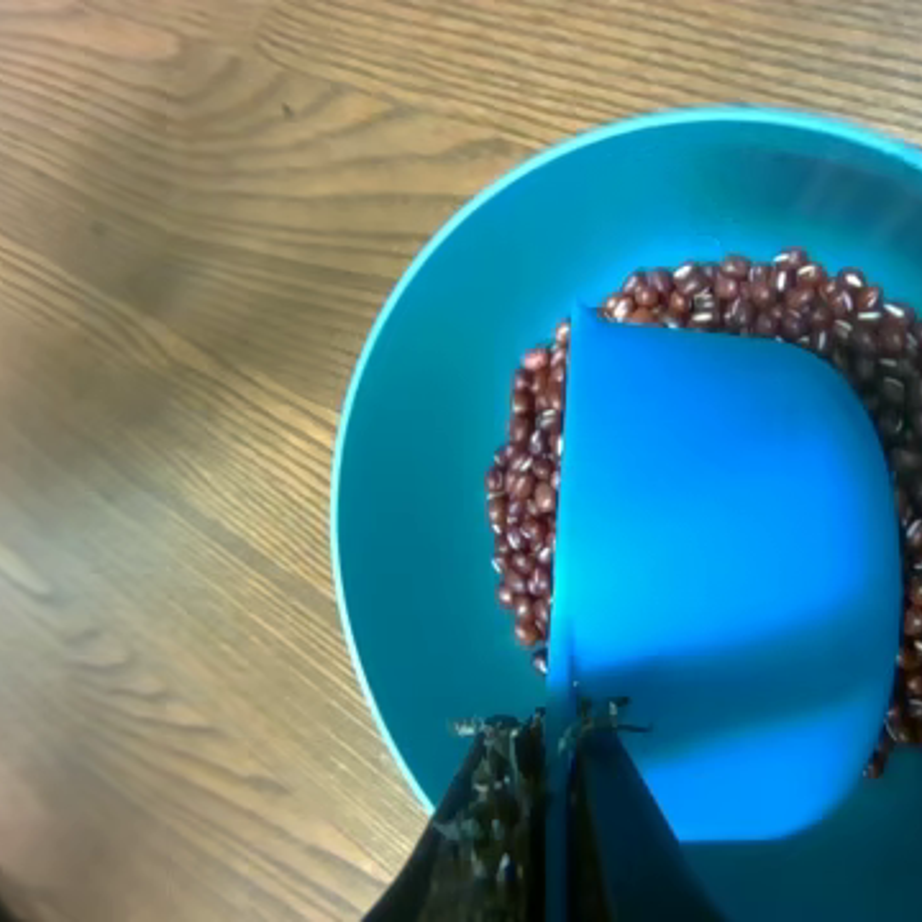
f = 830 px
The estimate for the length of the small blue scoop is 6.8 centimeters.
